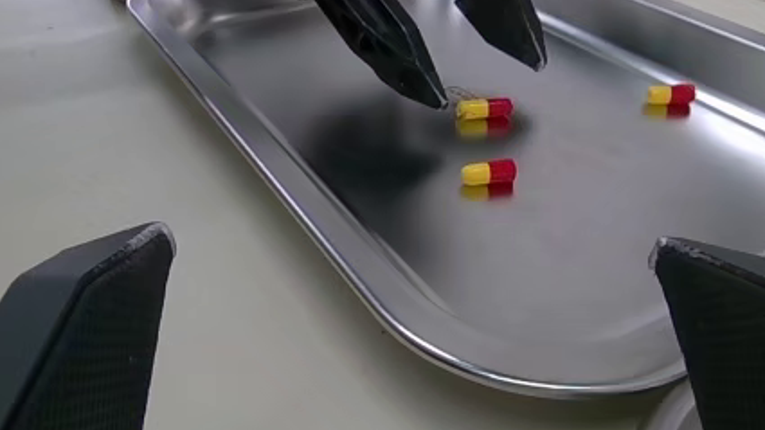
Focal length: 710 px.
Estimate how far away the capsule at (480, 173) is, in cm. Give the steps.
Real size ≈ 1.9 cm
Opposite edges: (461, 176), (514, 169)
Size in the image = sqrt((514 - 461)^2 + (176 - 169)^2) = 53 px
Depth = focal length * real size / size in the image = 710 * 1.9 / 53 = 25.5 cm
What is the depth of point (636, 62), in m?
0.317
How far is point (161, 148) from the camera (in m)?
0.274
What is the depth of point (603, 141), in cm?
26.8
